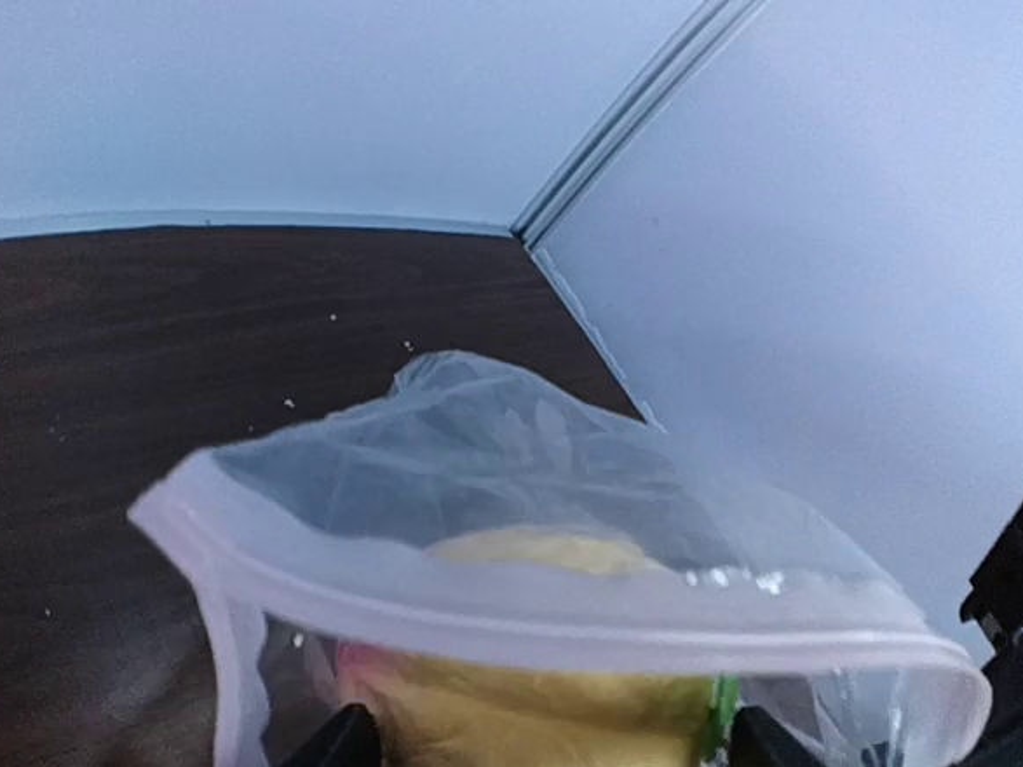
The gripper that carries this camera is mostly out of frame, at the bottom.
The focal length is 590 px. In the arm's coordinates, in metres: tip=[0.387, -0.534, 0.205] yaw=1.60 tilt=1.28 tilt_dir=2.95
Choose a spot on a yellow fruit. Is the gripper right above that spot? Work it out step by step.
Yellow fruit: at (534, 743)
Where the gripper would land: (554, 739)
Error right in the picture ~ -0.012 m
Error up in the picture ~ -0.005 m
Picture right, in the arm's axes = (cos(yaw), sin(yaw)) = (cos(1.60), sin(1.60)) = (-0.029, 1.000)
Picture up, in the arm's axes = (-sin(yaw), cos(yaw)) = (-1.000, -0.029)
Move = error right * picture right + error up * picture up = -0.012 * (-0.029, 1.000) + (-0.005) * (-1.000, -0.029) = (0.005, -0.012) m
Goal = tip + move = (0.387, -0.534) + (0.005, -0.012) = (0.392, -0.546) m
Length of the move = sqrt(0.005**2 + (-0.012)**2) = 0.013 m
Lined up (within 0.02 m)? 0.013 < 0.02, so yes
